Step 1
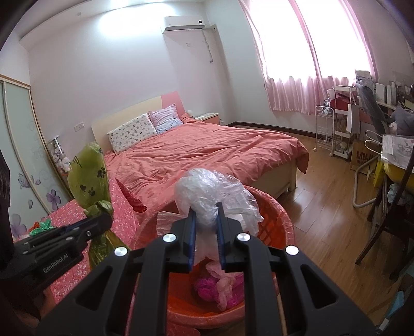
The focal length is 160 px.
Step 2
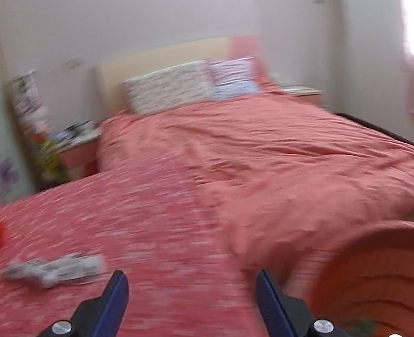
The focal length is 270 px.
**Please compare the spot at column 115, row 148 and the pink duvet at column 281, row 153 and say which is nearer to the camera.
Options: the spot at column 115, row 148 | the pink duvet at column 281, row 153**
the pink duvet at column 281, row 153

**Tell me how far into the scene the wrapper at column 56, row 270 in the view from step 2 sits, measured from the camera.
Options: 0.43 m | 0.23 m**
0.23 m

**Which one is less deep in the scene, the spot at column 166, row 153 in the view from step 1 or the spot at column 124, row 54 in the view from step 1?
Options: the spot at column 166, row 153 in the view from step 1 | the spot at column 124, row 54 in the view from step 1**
the spot at column 166, row 153 in the view from step 1

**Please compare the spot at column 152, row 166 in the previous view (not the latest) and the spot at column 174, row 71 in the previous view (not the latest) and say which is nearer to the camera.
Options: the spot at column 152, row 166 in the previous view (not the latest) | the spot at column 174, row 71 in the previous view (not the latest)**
the spot at column 152, row 166 in the previous view (not the latest)

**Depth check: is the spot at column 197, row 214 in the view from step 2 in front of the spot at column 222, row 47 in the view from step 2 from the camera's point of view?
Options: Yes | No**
Yes

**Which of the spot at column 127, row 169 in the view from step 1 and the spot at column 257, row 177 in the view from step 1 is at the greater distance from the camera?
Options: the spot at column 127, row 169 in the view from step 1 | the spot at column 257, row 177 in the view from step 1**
the spot at column 127, row 169 in the view from step 1

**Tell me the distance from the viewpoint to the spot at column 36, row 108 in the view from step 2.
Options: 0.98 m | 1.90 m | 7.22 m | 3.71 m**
1.90 m

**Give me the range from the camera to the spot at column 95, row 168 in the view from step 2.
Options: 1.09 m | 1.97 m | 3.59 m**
1.97 m

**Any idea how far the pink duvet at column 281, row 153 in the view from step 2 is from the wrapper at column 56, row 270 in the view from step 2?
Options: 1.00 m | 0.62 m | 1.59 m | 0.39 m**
1.00 m

